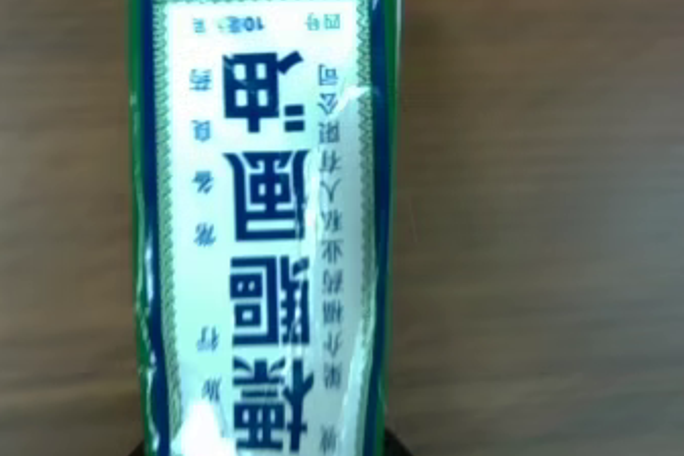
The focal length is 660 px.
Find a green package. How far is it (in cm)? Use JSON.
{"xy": [263, 21], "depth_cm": 6.5}
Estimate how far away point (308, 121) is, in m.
0.07
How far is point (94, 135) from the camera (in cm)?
9.9
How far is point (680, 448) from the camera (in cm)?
11.3
